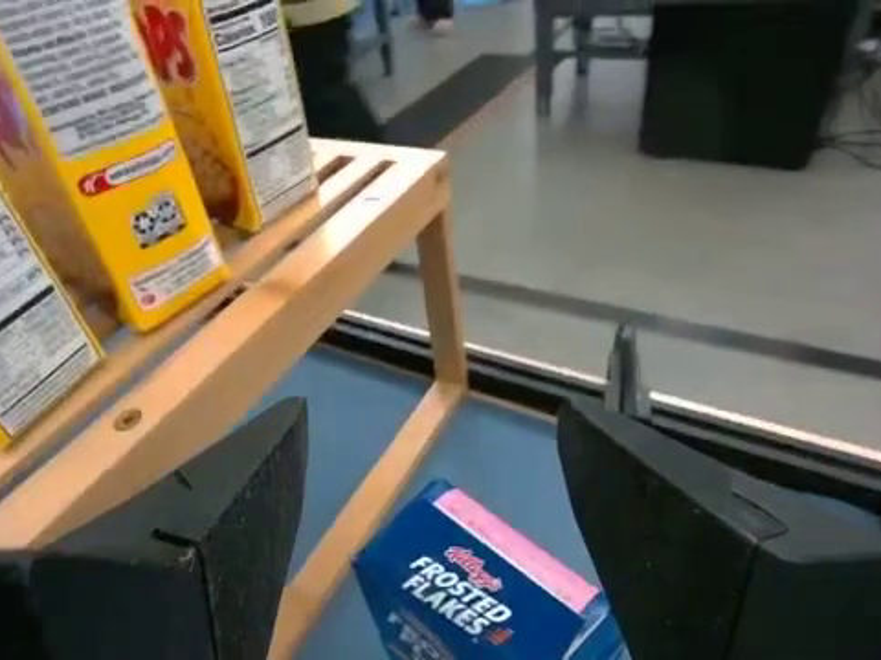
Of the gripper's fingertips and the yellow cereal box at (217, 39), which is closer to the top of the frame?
the yellow cereal box at (217, 39)

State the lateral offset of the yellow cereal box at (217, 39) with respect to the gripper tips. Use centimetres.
left: 6.9 cm

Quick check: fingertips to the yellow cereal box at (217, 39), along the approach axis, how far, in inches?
4.8 in

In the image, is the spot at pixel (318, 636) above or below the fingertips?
below

